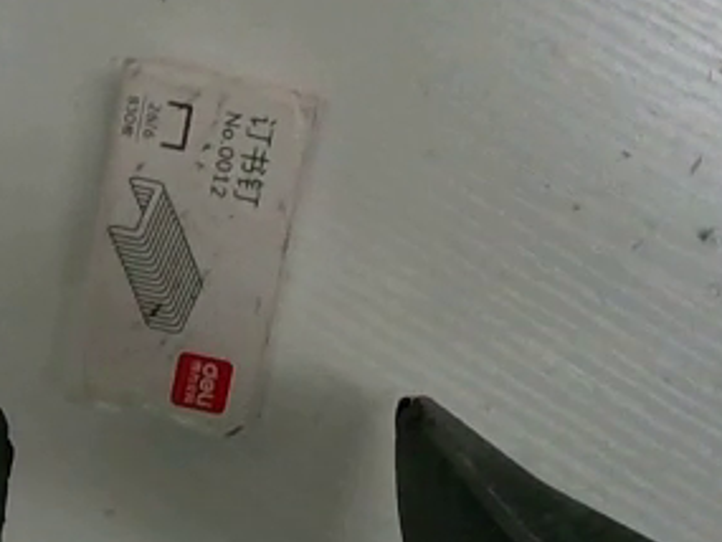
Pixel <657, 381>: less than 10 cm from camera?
No
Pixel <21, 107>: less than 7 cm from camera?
No
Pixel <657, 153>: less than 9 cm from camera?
No
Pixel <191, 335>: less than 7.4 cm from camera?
No
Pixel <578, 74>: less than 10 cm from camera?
No
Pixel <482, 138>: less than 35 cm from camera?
Yes
